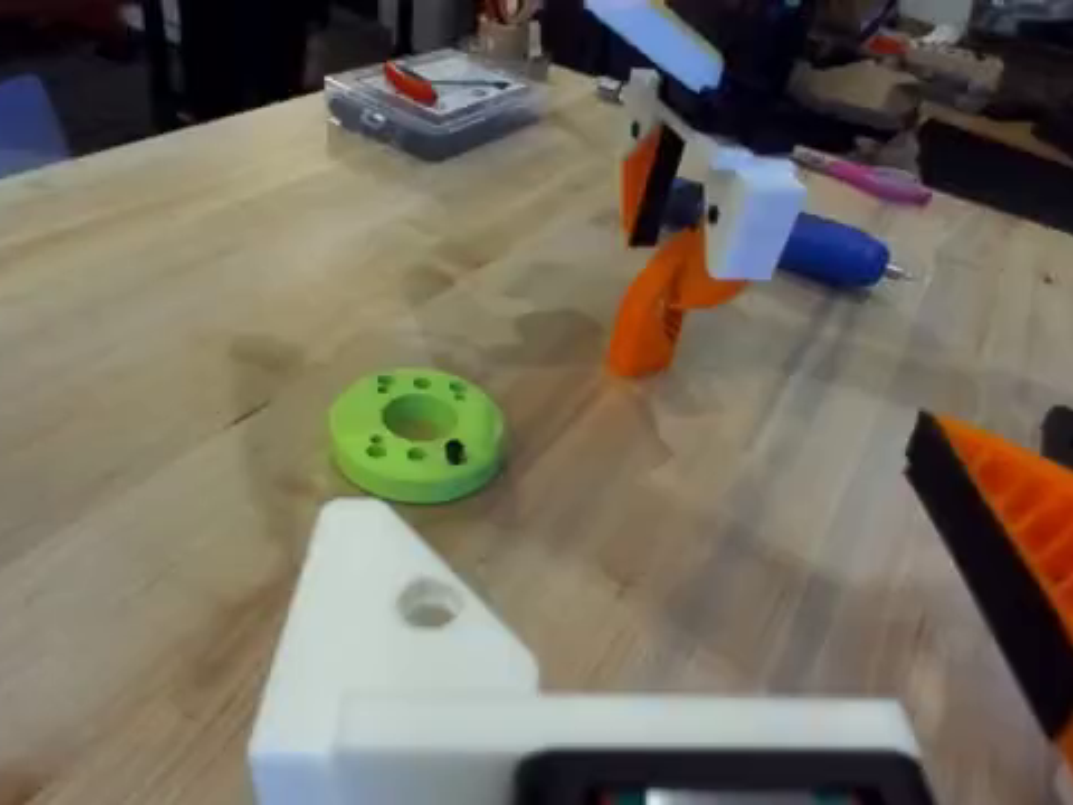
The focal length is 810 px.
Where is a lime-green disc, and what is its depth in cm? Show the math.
Position in the image: (416, 423)
Edge pixels: (331, 436), (504, 436)
Apparent span = 504 - 331 = 173 px
Physical span: about 8.4 cm
Depth = focal length * physical span / apparent span = 810 * 8.4 / 173 = 39.3 cm
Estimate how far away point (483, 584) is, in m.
0.358
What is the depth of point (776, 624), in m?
0.365
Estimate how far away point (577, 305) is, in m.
0.563
